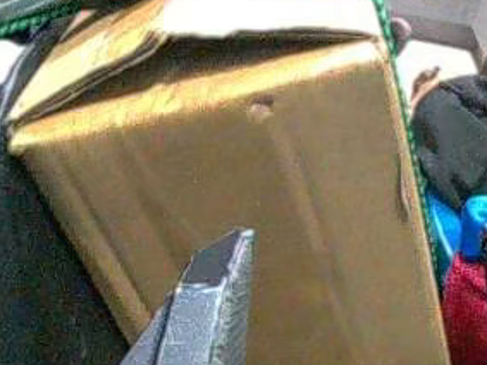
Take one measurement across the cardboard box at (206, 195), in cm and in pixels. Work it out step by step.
True size ≈ 10.9 cm
Endpoints: (60, 223), (410, 156)
Apparent size = √((410 - 60)² + (223 - 156)²) = 356 px
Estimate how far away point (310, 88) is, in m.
0.195
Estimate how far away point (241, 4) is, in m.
0.209
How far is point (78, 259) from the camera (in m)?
0.230
